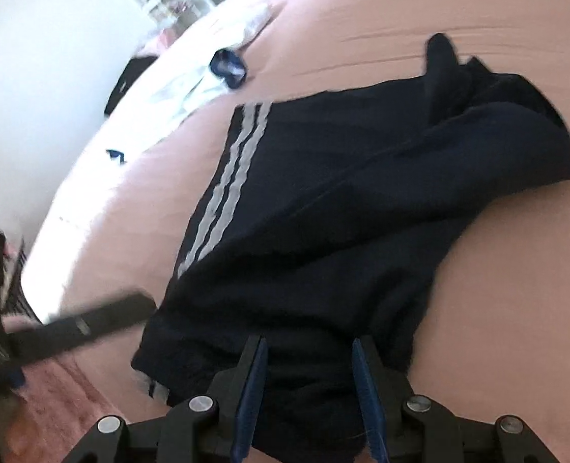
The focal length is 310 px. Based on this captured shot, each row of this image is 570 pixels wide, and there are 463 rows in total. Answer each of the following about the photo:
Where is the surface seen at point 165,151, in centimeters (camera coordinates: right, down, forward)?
(-16.6, -11.3, 40.8)

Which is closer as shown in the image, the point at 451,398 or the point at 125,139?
the point at 451,398

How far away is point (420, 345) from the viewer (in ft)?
0.448

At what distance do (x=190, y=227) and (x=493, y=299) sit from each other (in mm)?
237

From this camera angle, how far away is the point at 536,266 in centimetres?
12.2

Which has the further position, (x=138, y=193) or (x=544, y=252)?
(x=138, y=193)

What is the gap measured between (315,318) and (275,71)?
1.118ft

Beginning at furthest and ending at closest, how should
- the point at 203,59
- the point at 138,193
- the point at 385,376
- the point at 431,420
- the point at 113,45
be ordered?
the point at 113,45
the point at 203,59
the point at 138,193
the point at 385,376
the point at 431,420

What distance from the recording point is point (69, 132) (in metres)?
1.783

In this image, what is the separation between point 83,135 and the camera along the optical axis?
1.863 m

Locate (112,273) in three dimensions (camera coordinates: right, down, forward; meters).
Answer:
(-0.206, 0.045, 0.332)

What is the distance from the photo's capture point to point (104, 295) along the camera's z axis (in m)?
0.321

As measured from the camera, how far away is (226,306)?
0.152 m

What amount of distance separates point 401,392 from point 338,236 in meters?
0.086

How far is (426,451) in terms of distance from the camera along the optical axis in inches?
2.10

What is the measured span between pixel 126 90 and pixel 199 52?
5.470 feet

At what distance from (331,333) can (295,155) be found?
144mm

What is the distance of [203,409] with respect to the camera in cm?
7.1

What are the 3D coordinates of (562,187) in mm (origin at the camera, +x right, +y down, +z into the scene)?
(159, -31, 130)

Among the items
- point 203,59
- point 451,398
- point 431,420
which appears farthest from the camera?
point 203,59

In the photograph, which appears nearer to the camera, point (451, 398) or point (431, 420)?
point (431, 420)

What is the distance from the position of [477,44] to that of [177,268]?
0.349 metres

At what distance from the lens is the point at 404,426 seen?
0.067 m
